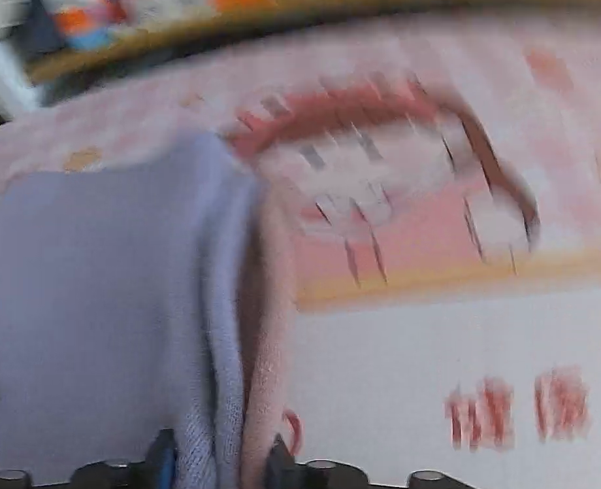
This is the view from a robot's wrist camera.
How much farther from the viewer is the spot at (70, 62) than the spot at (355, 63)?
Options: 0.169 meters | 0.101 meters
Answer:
0.101 meters
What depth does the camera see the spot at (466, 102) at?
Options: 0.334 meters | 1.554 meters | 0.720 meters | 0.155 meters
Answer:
0.334 meters
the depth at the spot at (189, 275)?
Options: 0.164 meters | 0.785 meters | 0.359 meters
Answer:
0.164 meters
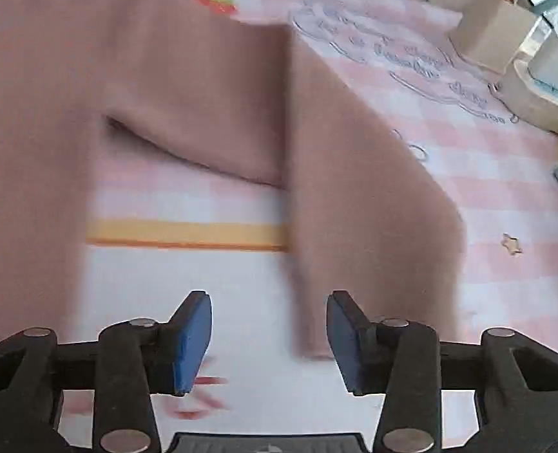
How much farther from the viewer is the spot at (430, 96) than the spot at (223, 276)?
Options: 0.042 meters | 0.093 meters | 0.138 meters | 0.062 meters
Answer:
0.138 meters
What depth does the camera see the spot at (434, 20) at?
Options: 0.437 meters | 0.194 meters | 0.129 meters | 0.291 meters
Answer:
0.437 meters
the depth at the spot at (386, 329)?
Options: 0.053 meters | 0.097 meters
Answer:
0.097 meters
